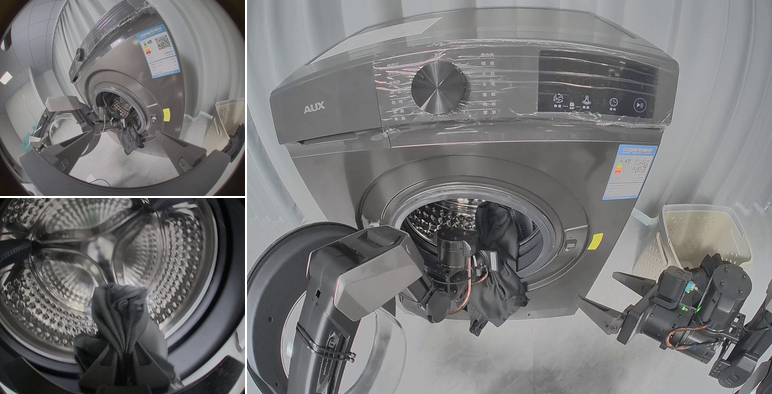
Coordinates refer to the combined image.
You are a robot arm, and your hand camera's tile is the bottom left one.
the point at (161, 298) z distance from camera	25.1 cm
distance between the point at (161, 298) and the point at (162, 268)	12.4 cm
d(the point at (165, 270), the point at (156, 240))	12.1 cm
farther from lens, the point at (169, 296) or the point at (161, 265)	the point at (161, 265)
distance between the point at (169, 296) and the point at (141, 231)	23.2 cm
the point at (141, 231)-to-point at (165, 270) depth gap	6.3 cm
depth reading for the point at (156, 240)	23.1 cm
